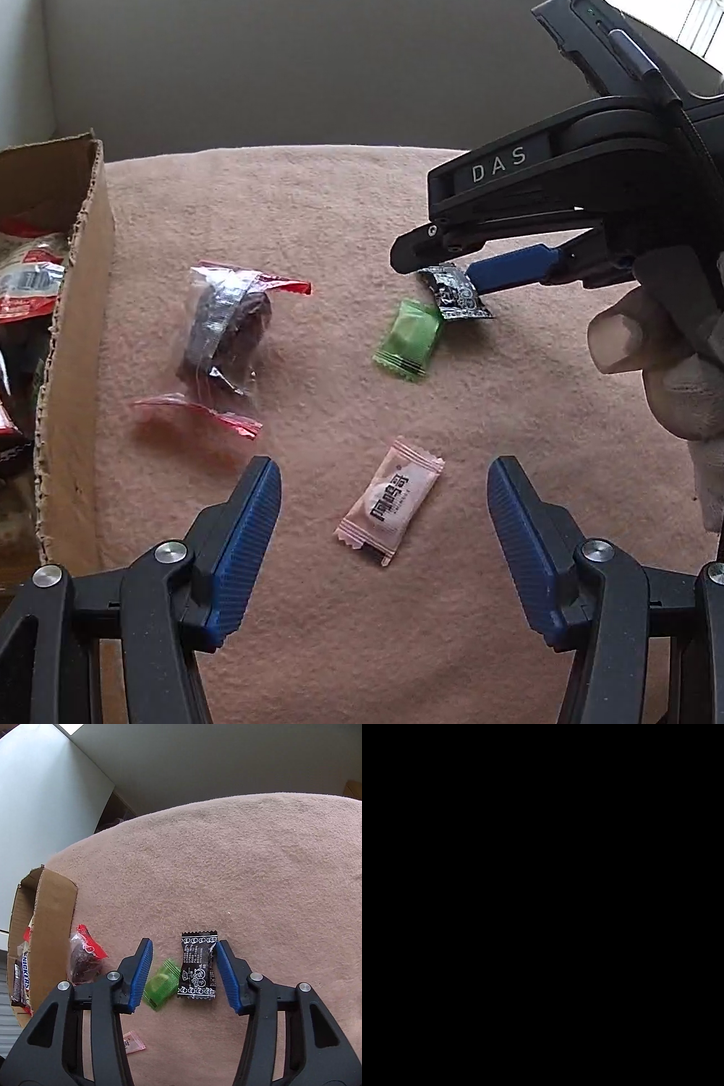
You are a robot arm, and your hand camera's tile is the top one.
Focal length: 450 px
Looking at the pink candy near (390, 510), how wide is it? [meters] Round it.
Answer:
0.02 m
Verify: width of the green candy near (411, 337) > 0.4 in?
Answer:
yes
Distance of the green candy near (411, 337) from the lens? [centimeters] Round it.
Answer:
21 cm
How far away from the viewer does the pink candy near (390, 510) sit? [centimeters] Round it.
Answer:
16 cm
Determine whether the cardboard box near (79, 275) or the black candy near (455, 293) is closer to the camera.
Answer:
the cardboard box
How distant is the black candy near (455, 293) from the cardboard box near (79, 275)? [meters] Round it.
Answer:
0.18 m
